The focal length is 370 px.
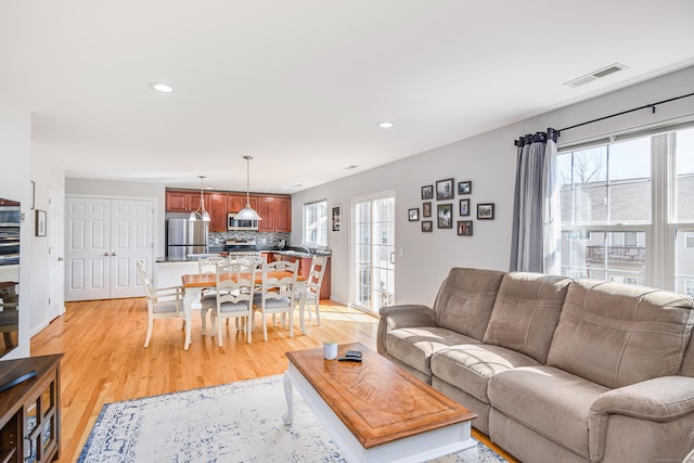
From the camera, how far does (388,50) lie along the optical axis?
2125 millimetres

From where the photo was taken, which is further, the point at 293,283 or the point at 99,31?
the point at 293,283

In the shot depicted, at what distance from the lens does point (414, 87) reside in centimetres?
267

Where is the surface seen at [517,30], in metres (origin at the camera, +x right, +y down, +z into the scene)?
(0.90, -1.05, 1.92)

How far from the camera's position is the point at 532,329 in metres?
2.65

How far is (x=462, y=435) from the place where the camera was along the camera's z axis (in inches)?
68.3

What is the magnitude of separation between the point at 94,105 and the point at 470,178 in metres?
3.60

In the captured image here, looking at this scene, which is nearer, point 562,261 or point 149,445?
point 149,445

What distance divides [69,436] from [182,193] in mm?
6394

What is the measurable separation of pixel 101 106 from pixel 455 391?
3.56 meters

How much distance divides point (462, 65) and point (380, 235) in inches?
149

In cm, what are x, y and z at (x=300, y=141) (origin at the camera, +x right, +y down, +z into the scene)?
(-53, -103, 420)

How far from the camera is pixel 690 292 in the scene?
2.39 meters

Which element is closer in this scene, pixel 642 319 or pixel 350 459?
pixel 350 459

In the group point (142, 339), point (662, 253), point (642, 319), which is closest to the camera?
point (642, 319)

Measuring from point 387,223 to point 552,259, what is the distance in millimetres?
2872

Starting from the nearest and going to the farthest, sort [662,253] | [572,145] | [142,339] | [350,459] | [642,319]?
[350,459]
[642,319]
[662,253]
[572,145]
[142,339]

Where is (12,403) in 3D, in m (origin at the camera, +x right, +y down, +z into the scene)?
(-1.46, 0.75, 1.60)

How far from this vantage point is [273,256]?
877 cm

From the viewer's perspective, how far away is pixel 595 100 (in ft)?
9.41

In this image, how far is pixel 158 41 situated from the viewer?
2014 millimetres

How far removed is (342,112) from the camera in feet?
10.5

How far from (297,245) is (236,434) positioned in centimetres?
673
